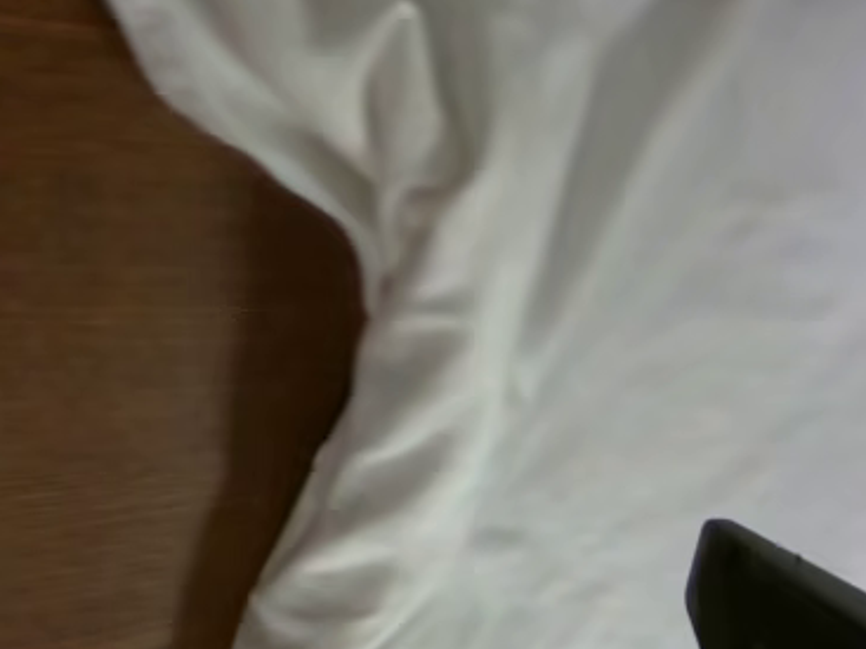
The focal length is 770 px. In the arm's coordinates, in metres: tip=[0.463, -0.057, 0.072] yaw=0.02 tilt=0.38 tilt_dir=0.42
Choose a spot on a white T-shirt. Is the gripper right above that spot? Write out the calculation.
White T-shirt: pixel (661, 102)
Going straight down, the gripper lands at: (196, 343)
Error right in the image ~ 0.116 m
Error up in the image ~ 0.050 m
Image right, in the arm's axes = (cos(yaw), sin(yaw)) = (cos(0.02), sin(0.02)) = (1.000, 0.020)
Image up, in the arm's axes = (-sin(yaw), cos(yaw)) = (-0.020, 1.000)
Move = error right * image right + error up * image up = 0.116 * (1.000, 0.020) + 0.050 * (-0.020, 1.000) = (0.115, 0.052) m
Target = tip + move = (0.463, -0.057) + (0.115, 0.052) = (0.578, -0.005) m
Distance to move = sqrt(0.115**2 + 0.052**2) = 0.126 m
Lined up (within 0.02 m)? 0.126 >= 0.02, so no
